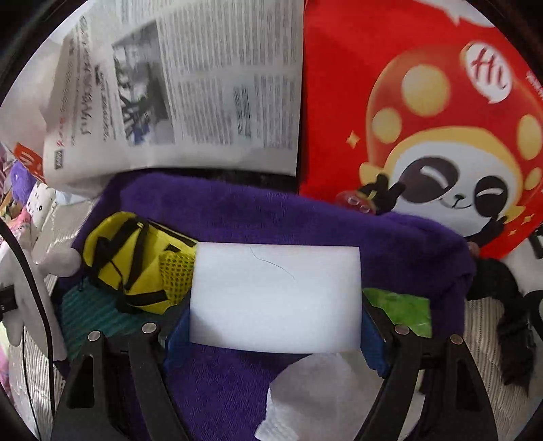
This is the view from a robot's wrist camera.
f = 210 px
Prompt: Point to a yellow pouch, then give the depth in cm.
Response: [132, 265], 12.1 cm

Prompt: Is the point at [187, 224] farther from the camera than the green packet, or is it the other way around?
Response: The point at [187, 224]

